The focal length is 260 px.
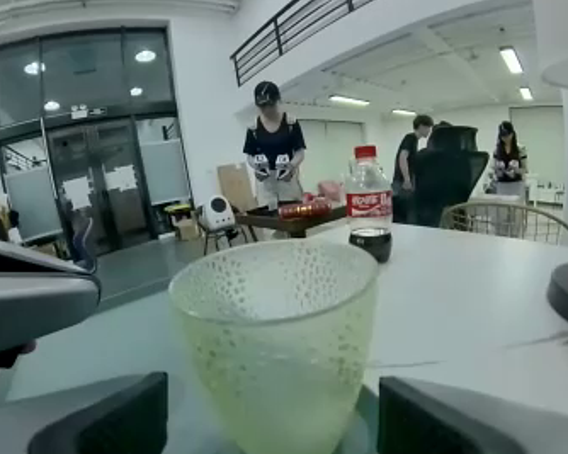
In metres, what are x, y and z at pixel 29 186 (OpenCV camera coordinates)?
(-4.457, -0.860, 3.357)

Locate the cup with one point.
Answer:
(274, 346)

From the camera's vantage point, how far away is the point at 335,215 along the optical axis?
1.489 metres

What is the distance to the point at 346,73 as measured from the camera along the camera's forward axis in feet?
12.920

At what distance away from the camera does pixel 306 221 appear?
135.3 centimetres

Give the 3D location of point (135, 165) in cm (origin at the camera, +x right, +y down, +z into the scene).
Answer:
(-283.5, -123.8, 447.8)

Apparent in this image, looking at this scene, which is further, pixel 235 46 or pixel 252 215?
pixel 235 46

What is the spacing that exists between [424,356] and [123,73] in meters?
5.974

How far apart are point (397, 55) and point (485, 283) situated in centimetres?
403.1

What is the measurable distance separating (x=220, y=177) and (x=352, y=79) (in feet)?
10.346

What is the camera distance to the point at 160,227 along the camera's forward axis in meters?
4.911

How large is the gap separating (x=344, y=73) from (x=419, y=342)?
15.361 feet

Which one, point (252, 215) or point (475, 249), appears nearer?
point (475, 249)

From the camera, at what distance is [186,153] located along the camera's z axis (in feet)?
16.104

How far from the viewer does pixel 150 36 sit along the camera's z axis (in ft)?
14.172

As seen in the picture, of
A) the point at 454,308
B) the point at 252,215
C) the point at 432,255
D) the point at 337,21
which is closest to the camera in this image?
the point at 454,308

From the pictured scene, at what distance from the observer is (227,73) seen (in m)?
5.153

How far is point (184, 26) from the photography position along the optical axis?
445.1 centimetres
